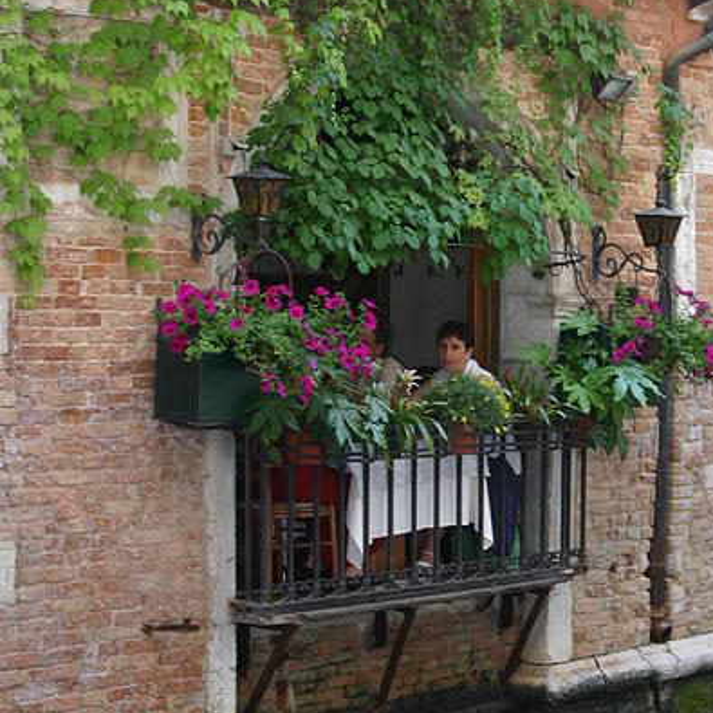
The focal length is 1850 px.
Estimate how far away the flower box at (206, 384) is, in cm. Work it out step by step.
Edge pixels: (153, 384), (259, 384)
Physical span ~ 34.0 cm
Span in pixels = 259 - 153 = 106 px
Distance from the camera = focal length * physical span / span in pixels = 1850 * 34.0 / 106 = 593.4 cm
